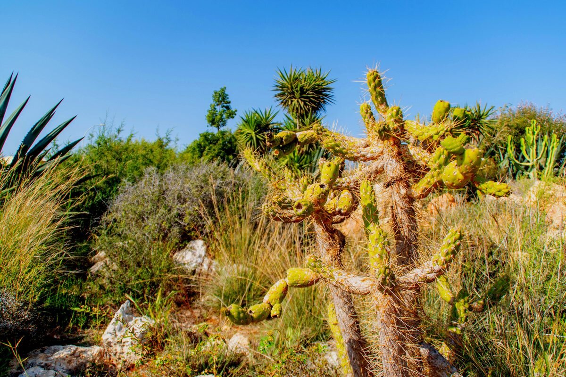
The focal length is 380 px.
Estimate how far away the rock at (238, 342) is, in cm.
320.7
